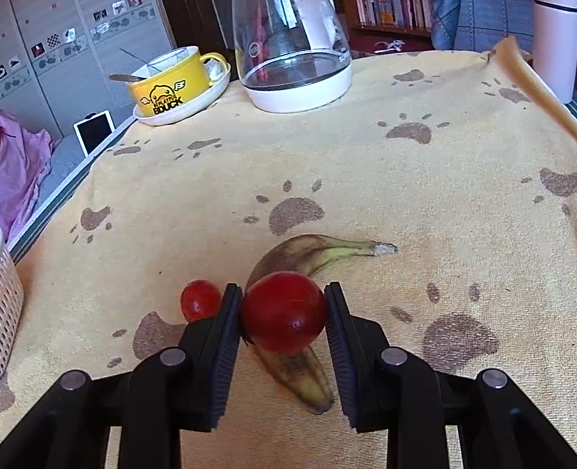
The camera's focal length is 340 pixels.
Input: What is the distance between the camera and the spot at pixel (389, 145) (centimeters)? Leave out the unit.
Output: 29.6
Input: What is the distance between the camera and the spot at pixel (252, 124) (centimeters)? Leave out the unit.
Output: 39.7
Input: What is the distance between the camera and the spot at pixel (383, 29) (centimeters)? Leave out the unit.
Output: 147.7
